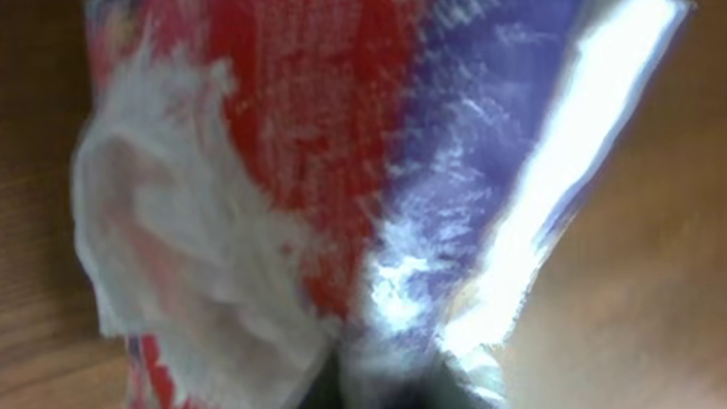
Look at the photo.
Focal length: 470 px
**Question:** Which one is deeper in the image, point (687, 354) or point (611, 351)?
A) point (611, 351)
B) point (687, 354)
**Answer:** B)

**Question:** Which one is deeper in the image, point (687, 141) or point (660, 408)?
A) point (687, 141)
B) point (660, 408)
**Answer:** B)

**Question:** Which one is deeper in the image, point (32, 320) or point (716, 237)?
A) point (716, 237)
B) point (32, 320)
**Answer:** A)

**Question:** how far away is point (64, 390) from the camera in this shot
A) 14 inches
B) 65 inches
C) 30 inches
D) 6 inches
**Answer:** D)

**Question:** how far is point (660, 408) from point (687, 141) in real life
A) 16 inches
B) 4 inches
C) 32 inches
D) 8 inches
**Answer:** D)

